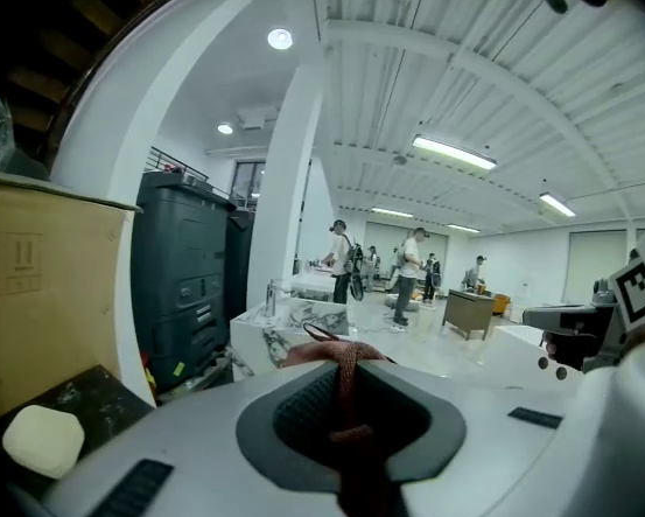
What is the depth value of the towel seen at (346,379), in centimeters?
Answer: 9 cm
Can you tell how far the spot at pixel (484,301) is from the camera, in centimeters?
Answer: 211 cm
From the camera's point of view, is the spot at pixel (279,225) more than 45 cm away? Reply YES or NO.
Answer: YES
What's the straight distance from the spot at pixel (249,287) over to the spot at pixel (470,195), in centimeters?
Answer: 447 cm
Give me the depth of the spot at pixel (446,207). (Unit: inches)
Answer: 159 in
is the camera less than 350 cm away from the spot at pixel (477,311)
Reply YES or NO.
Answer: YES
